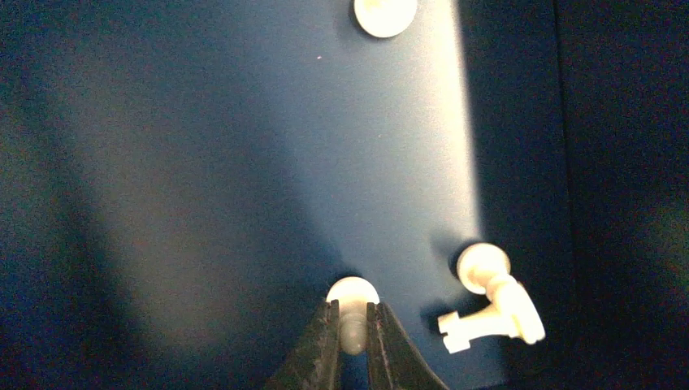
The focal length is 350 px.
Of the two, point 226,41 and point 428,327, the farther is point 428,327.
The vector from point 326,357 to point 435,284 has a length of 2.3 in.
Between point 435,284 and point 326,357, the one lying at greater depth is point 435,284.
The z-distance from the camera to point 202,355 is 4.6 in.
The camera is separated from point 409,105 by 3.9 in.
